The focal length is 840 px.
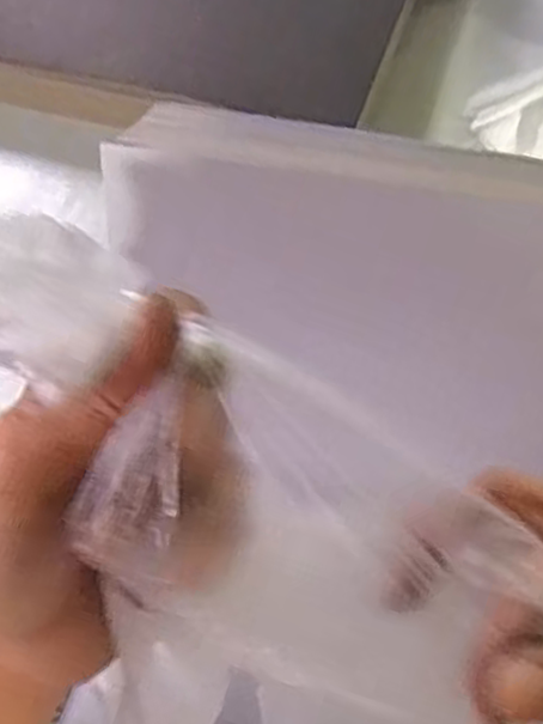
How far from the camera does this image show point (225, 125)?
31.1 cm

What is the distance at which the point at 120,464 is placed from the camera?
18.7 cm

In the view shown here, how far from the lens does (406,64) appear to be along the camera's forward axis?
1.858ft

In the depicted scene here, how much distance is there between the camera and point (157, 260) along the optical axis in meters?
0.297

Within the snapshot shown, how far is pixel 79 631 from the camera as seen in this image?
21.4 cm

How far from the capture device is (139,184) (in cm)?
29.0

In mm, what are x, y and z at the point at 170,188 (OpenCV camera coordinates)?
(-34, -55, 289)

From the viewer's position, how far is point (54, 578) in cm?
19.9

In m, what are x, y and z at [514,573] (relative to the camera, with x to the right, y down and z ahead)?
(0.057, 0.050, 0.193)

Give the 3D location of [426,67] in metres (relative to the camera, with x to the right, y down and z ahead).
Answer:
(0.097, -0.180, 0.567)

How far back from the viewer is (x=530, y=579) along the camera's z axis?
19.1cm

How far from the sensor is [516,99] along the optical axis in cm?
53.8
